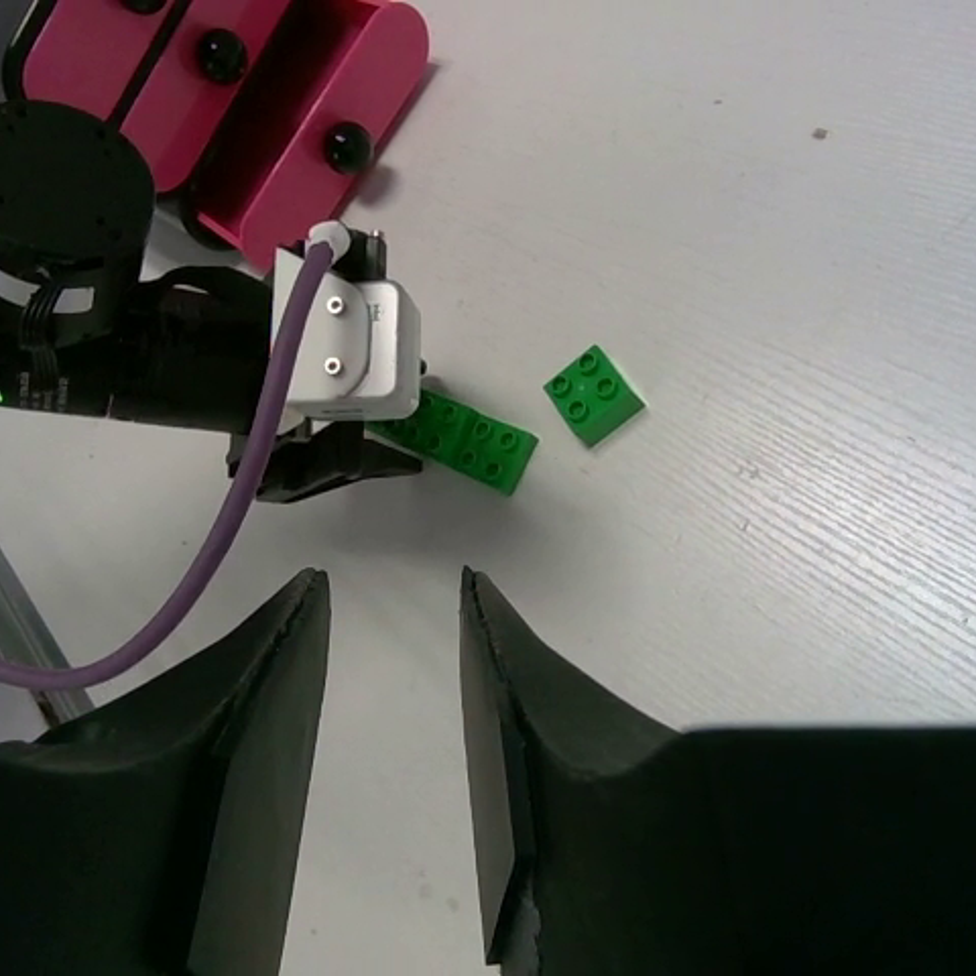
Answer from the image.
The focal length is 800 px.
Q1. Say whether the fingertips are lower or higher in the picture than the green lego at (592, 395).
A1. lower

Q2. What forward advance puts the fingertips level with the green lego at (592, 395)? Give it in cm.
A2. around 18.1 cm

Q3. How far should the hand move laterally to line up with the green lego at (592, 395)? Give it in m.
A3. 0.079 m right

